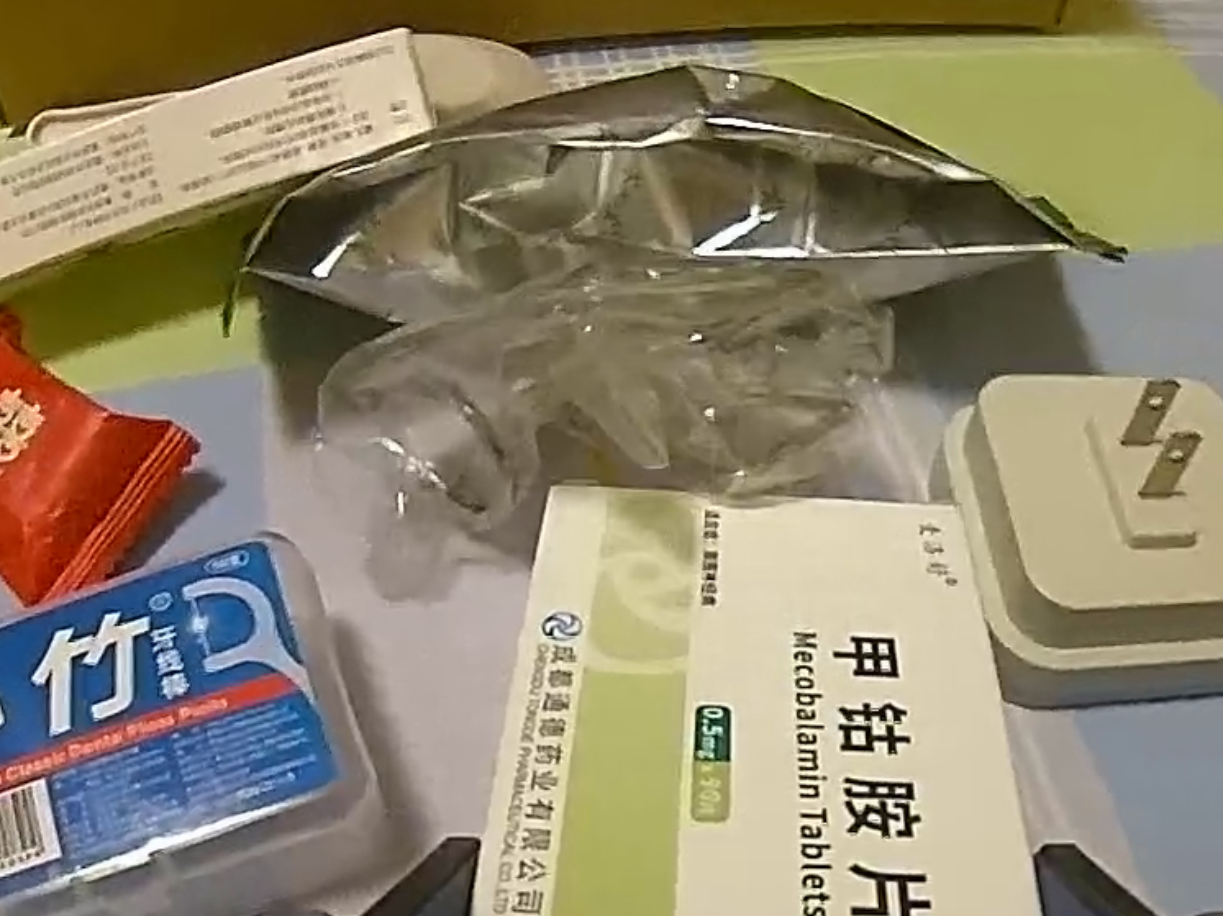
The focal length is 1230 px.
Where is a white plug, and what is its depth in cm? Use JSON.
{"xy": [1133, 566], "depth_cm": 21.3}
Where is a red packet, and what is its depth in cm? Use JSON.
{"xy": [50, 477], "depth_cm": 21.1}
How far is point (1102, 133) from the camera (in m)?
0.34
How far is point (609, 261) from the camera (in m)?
0.23
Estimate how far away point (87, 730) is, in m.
0.17
